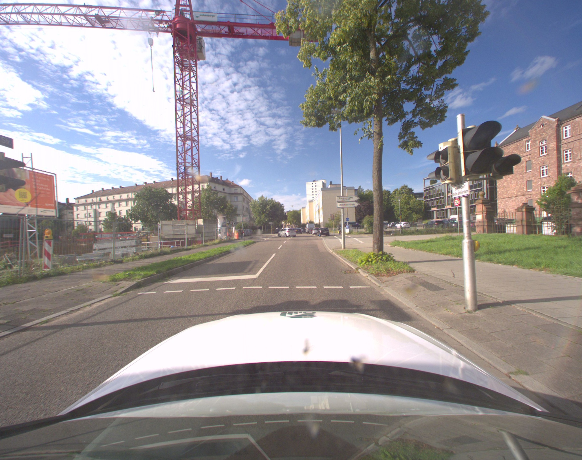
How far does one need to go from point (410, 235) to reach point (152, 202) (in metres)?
41.8

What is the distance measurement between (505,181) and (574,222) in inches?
1918

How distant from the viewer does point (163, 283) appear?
6965mm

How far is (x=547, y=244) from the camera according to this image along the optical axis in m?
8.72

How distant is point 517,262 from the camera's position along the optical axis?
6.41 metres

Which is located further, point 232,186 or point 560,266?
point 232,186

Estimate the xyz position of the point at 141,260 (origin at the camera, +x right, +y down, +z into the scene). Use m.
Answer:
(-8.20, 1.69, 11.63)

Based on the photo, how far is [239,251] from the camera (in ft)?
55.1

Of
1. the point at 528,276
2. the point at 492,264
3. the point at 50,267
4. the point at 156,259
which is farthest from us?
the point at 156,259

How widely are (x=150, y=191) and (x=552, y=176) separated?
72.5 meters

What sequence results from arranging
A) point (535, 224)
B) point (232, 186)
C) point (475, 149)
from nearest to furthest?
point (475, 149)
point (535, 224)
point (232, 186)

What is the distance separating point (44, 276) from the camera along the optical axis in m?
7.35

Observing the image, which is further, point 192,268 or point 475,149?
point 192,268

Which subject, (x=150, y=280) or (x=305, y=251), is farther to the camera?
(x=305, y=251)

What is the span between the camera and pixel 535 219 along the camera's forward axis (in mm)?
15474

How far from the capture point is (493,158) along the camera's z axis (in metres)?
3.71

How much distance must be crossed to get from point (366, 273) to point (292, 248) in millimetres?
9826

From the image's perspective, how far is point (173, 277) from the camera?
315 inches

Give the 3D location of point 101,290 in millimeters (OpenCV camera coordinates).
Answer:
(-5363, 1674, 6029)

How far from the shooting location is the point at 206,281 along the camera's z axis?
676cm

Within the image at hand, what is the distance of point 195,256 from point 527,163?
6165 centimetres

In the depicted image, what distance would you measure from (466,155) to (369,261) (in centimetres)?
479

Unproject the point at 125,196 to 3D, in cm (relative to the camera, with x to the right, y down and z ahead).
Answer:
(-6011, -1135, 7708)
